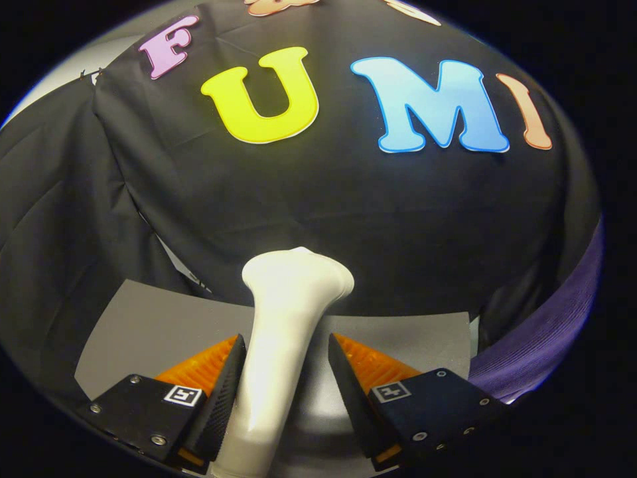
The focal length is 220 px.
Camera-wise, point <122, 132> or point <200, 387>, which is closer? -> point <200, 387>
Which is closest to the camera between point <162, 343> and point <170, 226>? -> point <162, 343>
If I'm looking through this camera, how far away is point <346, 117> in millimetres? Roughly is fine. Digits only. -> 455
Quick one: point <312, 156> or point <208, 338>, which is farther out from the camera? -> point <312, 156>
